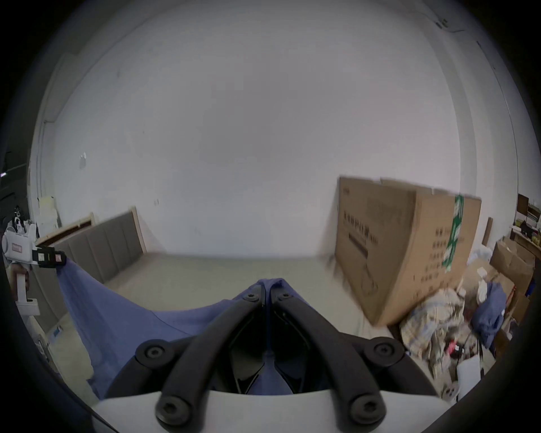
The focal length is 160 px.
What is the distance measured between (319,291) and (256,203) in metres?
0.604

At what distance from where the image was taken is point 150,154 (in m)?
0.905

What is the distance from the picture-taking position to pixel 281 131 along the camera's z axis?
2.764 feet

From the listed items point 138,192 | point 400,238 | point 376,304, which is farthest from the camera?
point 138,192

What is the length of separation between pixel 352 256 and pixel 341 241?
173mm

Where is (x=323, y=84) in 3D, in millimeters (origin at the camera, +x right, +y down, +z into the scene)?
(327, -819, 729)

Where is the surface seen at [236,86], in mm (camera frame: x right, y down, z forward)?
(-213, -815, 766)

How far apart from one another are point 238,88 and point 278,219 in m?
0.871

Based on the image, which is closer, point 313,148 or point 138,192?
point 313,148

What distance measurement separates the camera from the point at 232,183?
94.0 centimetres

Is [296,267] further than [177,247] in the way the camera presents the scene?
No

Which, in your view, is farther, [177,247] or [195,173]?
[177,247]

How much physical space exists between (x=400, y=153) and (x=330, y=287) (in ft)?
3.226

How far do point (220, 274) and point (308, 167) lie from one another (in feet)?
2.619

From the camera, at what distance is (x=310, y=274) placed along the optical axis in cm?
82.7

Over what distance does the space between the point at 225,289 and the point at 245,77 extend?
4.046 feet

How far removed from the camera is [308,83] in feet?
2.421

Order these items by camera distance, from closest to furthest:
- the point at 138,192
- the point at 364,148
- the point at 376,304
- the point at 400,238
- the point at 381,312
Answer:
1. the point at 400,238
2. the point at 381,312
3. the point at 376,304
4. the point at 364,148
5. the point at 138,192

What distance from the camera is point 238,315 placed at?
0.231 feet

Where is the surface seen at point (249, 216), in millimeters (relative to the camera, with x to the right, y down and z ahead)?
(-133, -3, 990)

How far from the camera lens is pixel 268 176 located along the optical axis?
919mm

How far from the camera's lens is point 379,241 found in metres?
0.482

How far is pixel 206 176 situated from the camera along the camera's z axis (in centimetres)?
93.6
